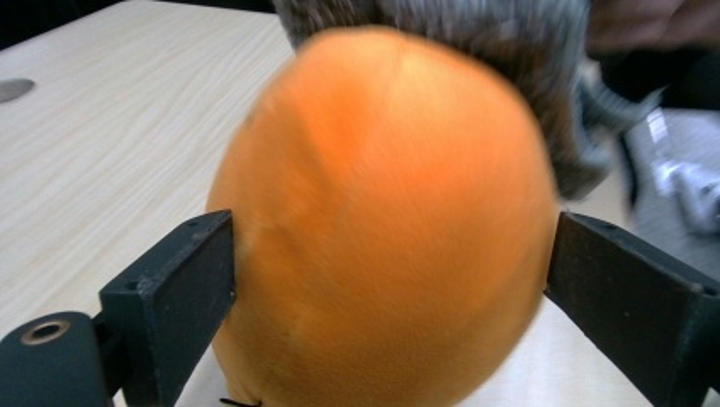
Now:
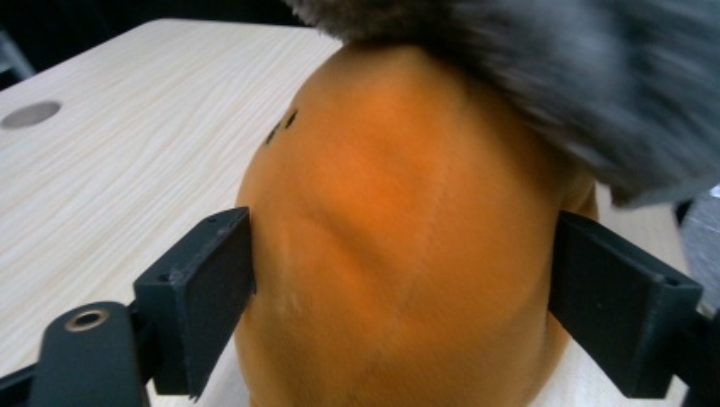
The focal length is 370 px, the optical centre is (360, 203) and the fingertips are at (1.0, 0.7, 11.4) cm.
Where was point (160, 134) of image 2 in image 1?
[144, 116]
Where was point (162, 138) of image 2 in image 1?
[146, 119]
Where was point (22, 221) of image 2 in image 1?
[4, 199]
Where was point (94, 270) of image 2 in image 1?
[84, 247]
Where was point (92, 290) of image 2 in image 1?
[83, 267]
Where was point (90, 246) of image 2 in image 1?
[78, 224]
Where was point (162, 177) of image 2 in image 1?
[149, 157]
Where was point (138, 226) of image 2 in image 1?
[127, 205]
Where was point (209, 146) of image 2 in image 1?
[196, 129]
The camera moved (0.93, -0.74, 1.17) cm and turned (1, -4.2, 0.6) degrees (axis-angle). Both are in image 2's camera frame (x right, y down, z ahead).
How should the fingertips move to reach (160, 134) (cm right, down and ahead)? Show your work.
In image 1: (144, 116)
Lens distortion: small
Corrected for the turn = (144, 116) rotated by (-1, 4.2, -0.6) degrees = (179, 128)
Parallax in x = 179 - 160 = 19 px
Pixels from centre = 179 - 360 = -181 px
Depth = (focal length × move right - pixels from centre × move ahead) / parallax = (370 × 0.93 - (-181) × 1.17) / 19 = (344.1 - (-211.77)) / 19 = 555.87 / 19 = 29.3 cm
Right of the camera = (x - centre x) × depth / focal length = (160 - 360) × 29.3 / 370 = -15.8 cm
Down from the camera = (y - centre y) × depth / focal length = (134 - 203) × 29.3 / 370 = -5.5 cm
From the fingertips = (right, down, depth) - fingertips = (-15.8, -5.5, 29.3) - (1.0, 0.7, 11.4) = (-16.8, -6.2, 17.9) cm
Between the fingers? no
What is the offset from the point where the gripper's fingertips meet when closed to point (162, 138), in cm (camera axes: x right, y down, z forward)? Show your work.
In image 1: (146, 119)
Lens distortion: small
Corrected for the turn = (146, 119) rotated by (-1, 4.2, -0.6) degrees = (181, 131)
Parallax in x = 181 - 162 = 19 px
Pixels from centre = 181 - 360 = -179 px
Depth = (focal length × move right - pixels from centre × move ahead) / parallax = (370 × 0.93 - (-179) × 1.17) / 19 = (344.1 - (-209.43)) / 19 = 553.53 / 19 = 29.1 cm
Right of the camera ≈ -15.7 cm
Down from the camera ≈ -5.2 cm
From the fingertips = (right, down, depth) - fingertips = (-15.7, -5.2, 29.1) - (1.0, 0.7, 11.4) = (-16.7, -5.9, 17.7) cm
Between the fingers? no
